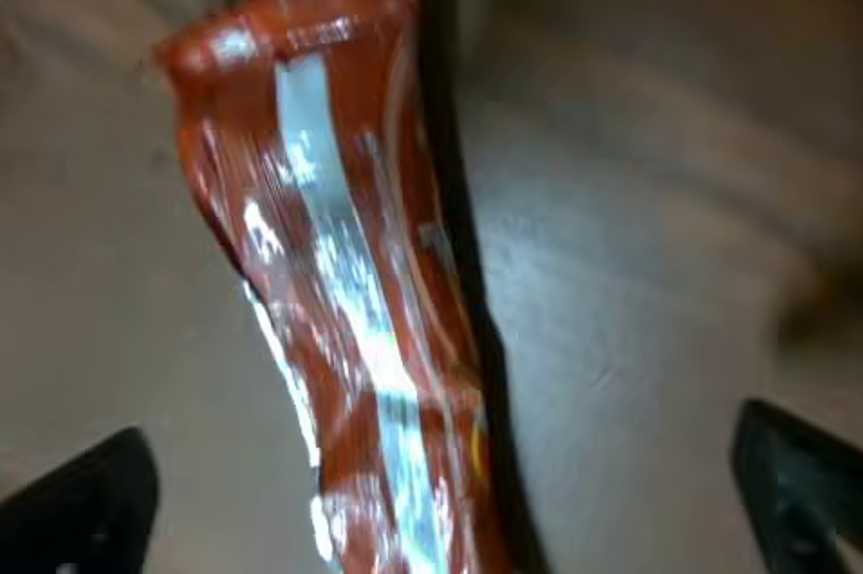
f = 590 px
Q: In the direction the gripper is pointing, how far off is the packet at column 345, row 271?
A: 2 centimeters
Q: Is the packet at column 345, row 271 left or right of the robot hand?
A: Left
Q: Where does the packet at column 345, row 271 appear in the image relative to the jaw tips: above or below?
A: Above
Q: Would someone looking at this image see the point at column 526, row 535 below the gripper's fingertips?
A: Yes
